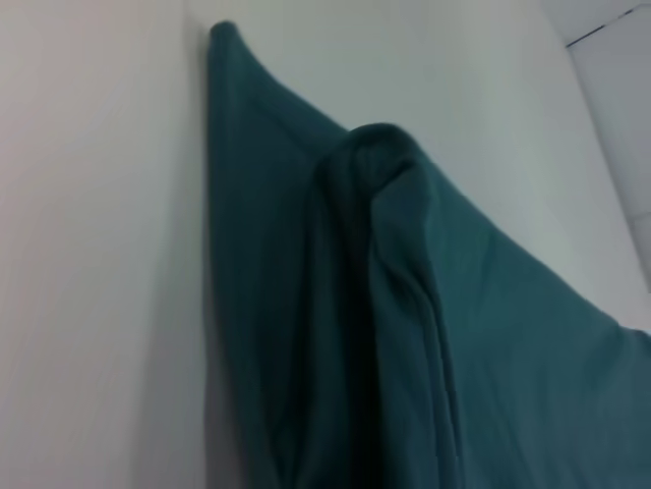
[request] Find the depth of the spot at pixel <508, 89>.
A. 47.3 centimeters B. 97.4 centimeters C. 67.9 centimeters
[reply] C.
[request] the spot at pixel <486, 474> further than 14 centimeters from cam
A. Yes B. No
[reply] A.
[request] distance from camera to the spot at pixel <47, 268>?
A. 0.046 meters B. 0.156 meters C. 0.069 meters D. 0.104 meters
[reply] B.
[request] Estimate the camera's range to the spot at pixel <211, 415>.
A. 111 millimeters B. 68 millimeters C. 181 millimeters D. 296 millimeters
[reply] C.
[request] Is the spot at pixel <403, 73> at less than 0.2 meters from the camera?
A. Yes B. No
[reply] B.
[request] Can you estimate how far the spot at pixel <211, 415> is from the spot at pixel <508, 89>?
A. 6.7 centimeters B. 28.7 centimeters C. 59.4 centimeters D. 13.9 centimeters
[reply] C.
